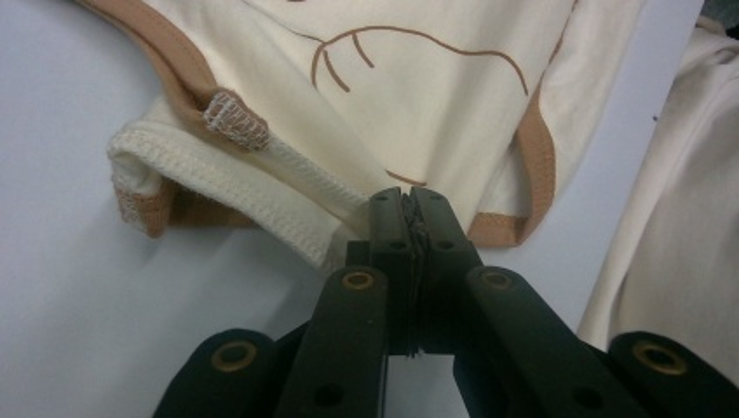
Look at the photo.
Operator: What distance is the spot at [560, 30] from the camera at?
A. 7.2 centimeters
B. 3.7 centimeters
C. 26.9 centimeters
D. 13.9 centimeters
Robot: D
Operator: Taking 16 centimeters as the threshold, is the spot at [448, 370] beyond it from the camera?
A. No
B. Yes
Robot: A
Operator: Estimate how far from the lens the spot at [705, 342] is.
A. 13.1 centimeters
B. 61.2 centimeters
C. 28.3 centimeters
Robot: A
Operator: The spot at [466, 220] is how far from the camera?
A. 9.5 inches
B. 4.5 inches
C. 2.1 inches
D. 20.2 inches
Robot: B
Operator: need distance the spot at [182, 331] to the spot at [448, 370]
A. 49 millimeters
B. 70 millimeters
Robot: B
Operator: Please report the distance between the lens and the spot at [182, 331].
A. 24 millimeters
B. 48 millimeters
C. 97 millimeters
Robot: C
